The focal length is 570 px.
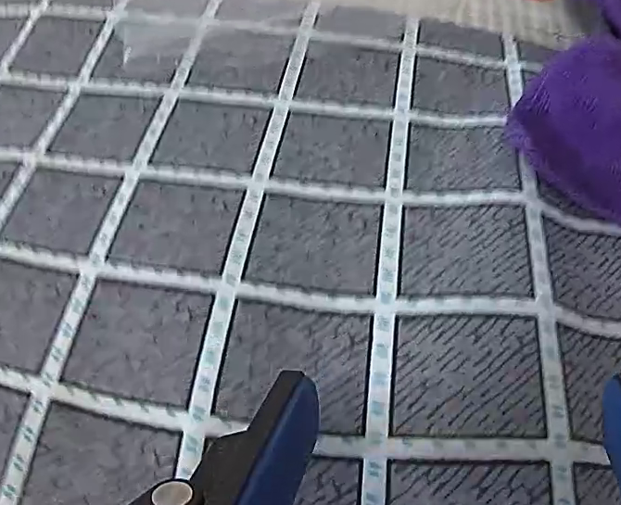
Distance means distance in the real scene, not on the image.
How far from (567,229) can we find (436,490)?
0.093m

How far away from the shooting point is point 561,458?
0.381ft

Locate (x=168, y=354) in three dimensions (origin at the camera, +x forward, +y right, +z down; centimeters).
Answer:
(14.0, -3.7, 2.5)

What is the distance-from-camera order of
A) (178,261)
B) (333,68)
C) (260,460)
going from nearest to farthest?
(260,460), (178,261), (333,68)

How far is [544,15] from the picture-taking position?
258 mm

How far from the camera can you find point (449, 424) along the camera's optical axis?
12.5 centimetres

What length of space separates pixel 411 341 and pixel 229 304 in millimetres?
48

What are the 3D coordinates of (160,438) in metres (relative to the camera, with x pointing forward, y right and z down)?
(0.126, -0.037, 0.043)

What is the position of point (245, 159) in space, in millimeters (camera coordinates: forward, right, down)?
(183, -22, -29)

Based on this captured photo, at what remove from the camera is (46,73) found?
208mm

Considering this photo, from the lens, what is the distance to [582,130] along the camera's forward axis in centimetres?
15.9

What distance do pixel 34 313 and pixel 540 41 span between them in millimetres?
239

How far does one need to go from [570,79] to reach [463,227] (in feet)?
0.203

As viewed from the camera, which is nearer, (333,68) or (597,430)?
(597,430)

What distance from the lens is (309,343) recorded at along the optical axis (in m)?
0.142

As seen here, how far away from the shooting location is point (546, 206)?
0.164 metres

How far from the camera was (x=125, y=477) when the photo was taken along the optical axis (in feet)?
0.393

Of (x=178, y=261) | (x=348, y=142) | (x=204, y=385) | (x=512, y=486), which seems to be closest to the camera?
(x=512, y=486)

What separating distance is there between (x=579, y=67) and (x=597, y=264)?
0.214 ft

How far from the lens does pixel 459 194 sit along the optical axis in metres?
0.169

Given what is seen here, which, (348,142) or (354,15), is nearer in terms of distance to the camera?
(348,142)

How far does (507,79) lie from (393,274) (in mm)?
104

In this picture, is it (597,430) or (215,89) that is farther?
(215,89)
